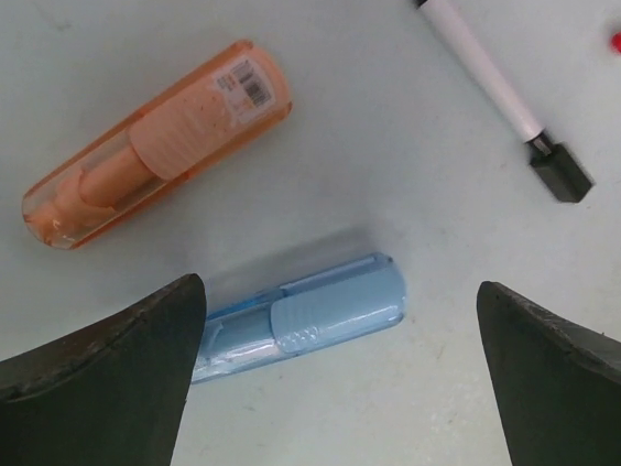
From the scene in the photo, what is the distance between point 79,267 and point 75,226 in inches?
0.70

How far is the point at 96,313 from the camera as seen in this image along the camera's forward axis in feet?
0.505

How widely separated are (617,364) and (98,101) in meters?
0.149

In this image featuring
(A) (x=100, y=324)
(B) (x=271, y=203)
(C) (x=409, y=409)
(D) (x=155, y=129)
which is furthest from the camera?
(C) (x=409, y=409)

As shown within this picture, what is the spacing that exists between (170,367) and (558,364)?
3.60 inches

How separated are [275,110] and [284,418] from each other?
11.0 cm

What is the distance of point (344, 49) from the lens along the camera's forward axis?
0.538 ft

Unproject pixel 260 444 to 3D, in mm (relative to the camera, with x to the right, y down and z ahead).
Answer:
(-18, 77, 174)

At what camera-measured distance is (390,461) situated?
0.189 meters

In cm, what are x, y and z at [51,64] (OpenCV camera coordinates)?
(-7.5, -4.9, 14.2)

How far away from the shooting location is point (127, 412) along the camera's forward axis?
0.327ft

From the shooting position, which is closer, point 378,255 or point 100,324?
point 100,324

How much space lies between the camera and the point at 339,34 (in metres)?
0.163

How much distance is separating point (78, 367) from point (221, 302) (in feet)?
0.261

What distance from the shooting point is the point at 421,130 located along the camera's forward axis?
0.574ft

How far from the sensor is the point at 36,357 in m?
0.091

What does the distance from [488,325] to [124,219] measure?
0.116 meters

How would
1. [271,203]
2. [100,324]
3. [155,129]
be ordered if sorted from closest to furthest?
[100,324]
[155,129]
[271,203]

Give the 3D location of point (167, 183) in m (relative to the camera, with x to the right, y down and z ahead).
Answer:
(-0.042, -0.015, 0.145)

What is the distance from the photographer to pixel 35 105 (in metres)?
0.143

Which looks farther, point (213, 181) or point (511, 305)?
point (213, 181)

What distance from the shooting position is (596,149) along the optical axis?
198 mm

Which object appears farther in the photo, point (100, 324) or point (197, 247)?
point (197, 247)
